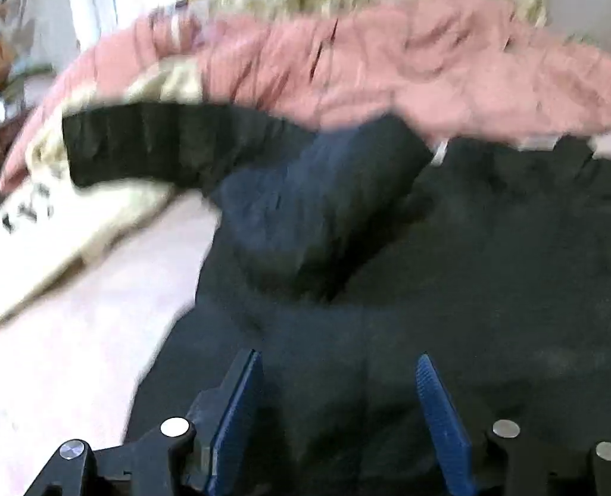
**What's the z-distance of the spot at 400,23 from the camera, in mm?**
The camera is 579 mm from the spot at 400,23.

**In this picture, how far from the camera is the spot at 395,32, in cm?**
It's 58.1 cm away.

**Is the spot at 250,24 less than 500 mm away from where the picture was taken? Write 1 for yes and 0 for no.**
0

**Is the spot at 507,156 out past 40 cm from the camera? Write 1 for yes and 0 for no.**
0

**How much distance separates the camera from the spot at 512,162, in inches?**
The camera is 12.0 in from the spot at 512,162.

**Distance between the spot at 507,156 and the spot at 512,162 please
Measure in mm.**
approx 12 mm

